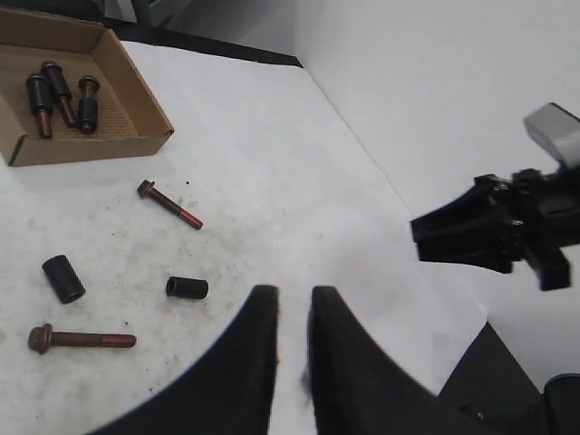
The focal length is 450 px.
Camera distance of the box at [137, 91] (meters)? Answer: It's about 0.493 meters away.
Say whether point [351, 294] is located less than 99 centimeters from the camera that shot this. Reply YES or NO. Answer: YES
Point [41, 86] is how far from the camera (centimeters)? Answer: Around 42.6 centimeters.
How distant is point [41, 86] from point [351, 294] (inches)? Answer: I get 16.3 inches.
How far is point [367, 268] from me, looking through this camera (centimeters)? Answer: It's 63.2 centimeters away.
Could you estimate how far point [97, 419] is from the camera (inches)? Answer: Roughly 12.1 inches from the viewpoint.
